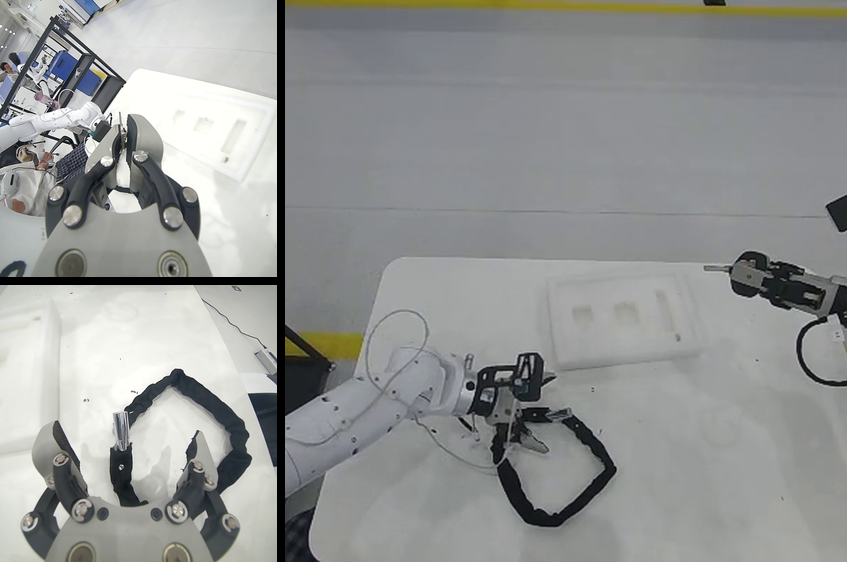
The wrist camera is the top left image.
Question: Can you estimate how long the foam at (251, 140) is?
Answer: From one end to the other, the foam at (251, 140) is roughly 318 mm.

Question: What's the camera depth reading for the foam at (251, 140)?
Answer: In camera coordinates, the foam at (251, 140) has a depth of 311 mm.

